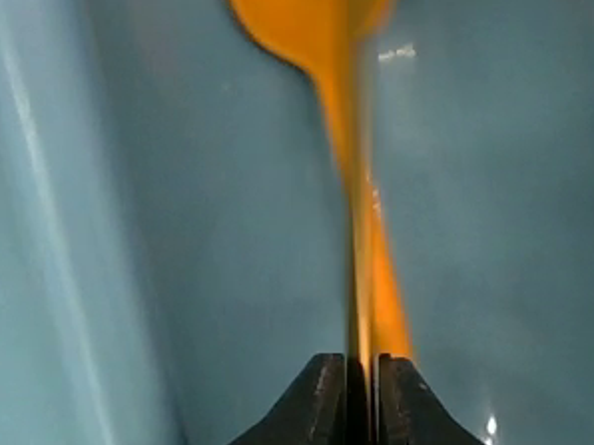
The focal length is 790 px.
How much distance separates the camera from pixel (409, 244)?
190mm
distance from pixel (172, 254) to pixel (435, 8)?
82mm
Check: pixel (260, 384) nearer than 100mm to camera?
no
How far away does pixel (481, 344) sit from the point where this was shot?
185mm
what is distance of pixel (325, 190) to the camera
187mm
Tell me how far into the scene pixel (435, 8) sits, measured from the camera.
181mm
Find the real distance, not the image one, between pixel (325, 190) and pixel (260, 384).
48mm
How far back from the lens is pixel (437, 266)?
189mm
